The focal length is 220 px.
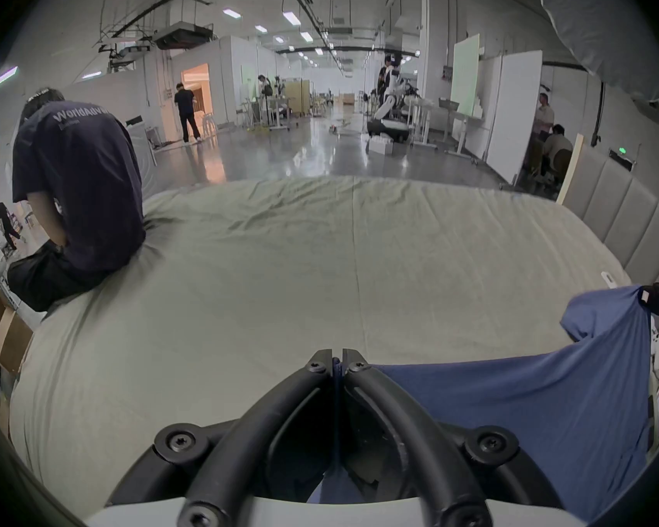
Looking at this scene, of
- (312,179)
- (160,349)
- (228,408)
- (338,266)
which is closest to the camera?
(228,408)

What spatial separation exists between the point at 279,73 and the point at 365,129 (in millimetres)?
3683

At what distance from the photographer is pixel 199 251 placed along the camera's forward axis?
44.5 cm

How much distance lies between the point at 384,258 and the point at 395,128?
3508 millimetres

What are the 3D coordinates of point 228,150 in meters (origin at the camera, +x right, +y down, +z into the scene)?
(-1.810, -1.999, 3.339)

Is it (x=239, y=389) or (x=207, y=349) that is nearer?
(x=239, y=389)

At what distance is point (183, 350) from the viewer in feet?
0.894

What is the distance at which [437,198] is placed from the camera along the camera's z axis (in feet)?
2.034

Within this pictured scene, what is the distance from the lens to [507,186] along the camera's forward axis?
6.499 ft

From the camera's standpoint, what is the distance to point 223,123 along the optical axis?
514.4cm

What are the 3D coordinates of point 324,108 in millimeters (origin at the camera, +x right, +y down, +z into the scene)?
(-185, -4456, 5314)

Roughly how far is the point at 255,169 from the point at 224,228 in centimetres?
228.2

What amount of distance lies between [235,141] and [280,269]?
4.597 metres

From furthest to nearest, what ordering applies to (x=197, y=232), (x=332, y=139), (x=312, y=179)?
(x=332, y=139), (x=312, y=179), (x=197, y=232)

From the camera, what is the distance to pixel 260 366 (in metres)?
0.265

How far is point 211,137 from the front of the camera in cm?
448.9

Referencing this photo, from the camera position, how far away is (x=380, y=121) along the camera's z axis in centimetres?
305.5

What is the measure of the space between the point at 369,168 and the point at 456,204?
5.954ft

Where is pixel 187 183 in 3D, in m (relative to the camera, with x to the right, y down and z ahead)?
(-1.802, -0.992, 2.290)

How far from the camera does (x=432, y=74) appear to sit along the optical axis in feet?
11.268

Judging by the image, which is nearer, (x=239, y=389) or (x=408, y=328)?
(x=239, y=389)

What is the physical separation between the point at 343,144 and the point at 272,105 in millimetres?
3274
